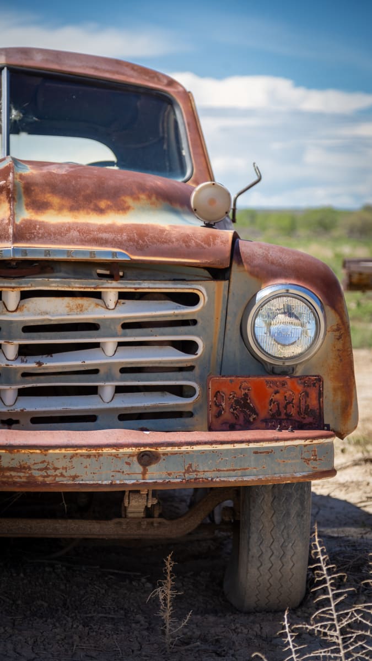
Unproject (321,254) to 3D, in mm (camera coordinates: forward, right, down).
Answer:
(25469, 4881, -2748)

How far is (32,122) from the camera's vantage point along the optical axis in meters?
3.72

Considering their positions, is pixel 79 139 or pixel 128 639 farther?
pixel 79 139

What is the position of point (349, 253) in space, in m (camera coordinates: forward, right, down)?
(26.67, 6.17, -2.90)

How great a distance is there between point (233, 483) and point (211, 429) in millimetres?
197

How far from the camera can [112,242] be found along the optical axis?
245cm

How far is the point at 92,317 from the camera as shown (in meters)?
2.37

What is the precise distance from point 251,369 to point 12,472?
883 mm

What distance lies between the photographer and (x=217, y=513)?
126 inches

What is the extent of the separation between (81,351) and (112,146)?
1.80 m

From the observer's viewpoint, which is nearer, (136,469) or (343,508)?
(136,469)

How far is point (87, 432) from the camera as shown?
2270 millimetres

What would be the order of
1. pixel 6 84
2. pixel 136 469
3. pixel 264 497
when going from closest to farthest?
1. pixel 136 469
2. pixel 264 497
3. pixel 6 84

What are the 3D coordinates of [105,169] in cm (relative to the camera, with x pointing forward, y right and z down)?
(320, -36, -73)

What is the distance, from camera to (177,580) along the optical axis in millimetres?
3148

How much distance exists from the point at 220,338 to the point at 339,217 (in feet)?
182

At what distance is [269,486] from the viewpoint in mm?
2623

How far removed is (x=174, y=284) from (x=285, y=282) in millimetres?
396

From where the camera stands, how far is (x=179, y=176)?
3.76 m

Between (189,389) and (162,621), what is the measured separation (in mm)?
956

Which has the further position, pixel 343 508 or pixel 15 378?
pixel 343 508

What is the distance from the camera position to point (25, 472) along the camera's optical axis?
7.16 feet

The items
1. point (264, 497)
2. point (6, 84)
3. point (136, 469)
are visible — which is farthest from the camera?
point (6, 84)
